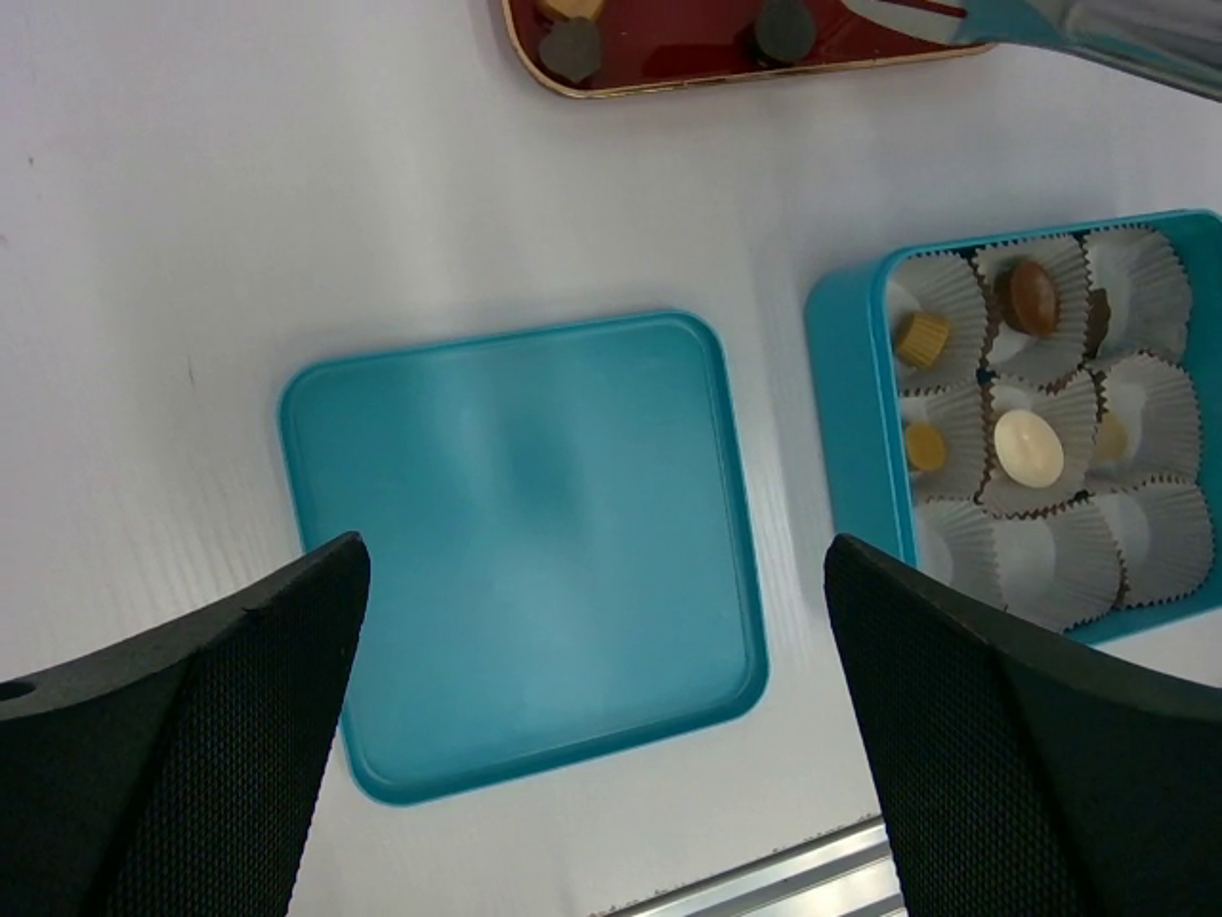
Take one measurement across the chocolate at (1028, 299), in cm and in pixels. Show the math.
Physical span ~ 3.6 cm
Edges: (1017, 264), (1041, 337)
Apparent span = sqrt((1041 - 1017)**2 + (337 - 264)**2) = 77 px
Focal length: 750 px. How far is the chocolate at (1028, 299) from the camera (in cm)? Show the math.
Depth = focal length * physical span / apparent span = 750 * 3.6 / 77 = 35.1 cm
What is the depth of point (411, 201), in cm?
30.1
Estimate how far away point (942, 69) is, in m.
0.354
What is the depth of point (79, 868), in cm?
6.8
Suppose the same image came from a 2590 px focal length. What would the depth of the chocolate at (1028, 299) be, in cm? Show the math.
Depth = focal length * physical span / apparent span = 2590 * 3.6 / 77 = 121.1 cm
